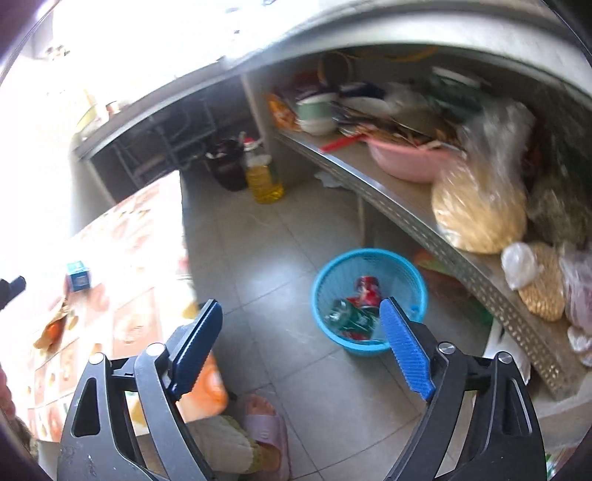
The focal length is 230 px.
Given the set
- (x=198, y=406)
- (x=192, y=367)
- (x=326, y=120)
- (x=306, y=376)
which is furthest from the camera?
(x=326, y=120)

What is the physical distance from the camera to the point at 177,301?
23.1cm

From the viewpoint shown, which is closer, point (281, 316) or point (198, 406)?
point (198, 406)

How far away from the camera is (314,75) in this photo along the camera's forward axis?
2.901 feet

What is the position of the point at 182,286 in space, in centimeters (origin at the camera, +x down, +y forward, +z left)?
(5.4, 25.0, 15.0)

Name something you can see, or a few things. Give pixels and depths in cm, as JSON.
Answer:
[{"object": "perforated metal shelf", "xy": [407, 218], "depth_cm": 41.6}]

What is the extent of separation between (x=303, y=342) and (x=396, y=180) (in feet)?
1.72

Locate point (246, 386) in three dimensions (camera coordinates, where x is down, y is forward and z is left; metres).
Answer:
(0.433, 0.573, 0.170)

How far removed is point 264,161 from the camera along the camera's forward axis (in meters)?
1.07

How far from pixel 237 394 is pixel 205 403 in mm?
535

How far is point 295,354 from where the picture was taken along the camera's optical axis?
0.62 meters

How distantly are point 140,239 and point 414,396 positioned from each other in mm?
730

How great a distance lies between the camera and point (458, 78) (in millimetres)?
373

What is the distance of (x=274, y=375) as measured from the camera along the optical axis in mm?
588

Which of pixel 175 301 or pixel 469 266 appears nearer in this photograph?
pixel 175 301

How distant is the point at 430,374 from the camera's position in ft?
0.20

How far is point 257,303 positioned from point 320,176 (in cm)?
77.6

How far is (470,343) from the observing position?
486 mm
